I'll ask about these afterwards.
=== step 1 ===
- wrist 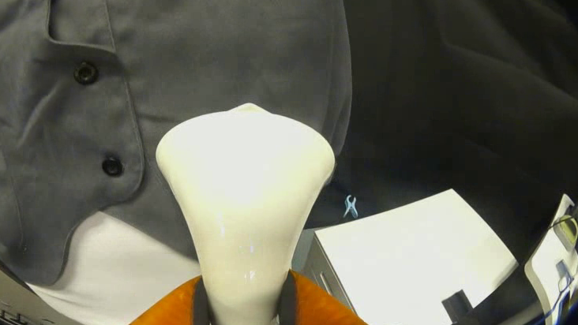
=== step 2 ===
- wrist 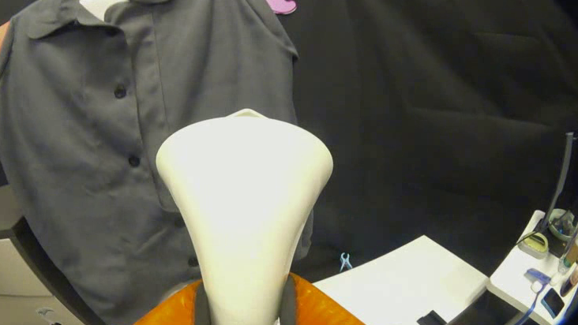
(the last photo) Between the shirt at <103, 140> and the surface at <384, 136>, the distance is 113.6 cm.
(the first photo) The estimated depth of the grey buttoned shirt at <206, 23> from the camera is 13.6 cm.
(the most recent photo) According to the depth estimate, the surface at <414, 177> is 112.3 cm from the camera.
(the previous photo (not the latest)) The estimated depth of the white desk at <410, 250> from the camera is 52.6 cm.
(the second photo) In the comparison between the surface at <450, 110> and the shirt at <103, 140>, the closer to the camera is the shirt at <103, 140>.
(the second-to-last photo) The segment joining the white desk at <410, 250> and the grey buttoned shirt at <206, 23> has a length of 61.4 cm.
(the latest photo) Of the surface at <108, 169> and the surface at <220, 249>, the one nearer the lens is the surface at <220, 249>.
